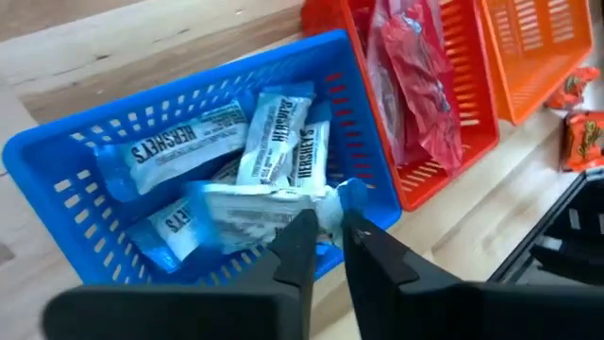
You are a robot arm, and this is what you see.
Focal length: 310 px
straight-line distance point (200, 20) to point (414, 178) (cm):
16.8
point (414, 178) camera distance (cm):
20.7
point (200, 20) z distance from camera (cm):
17.8
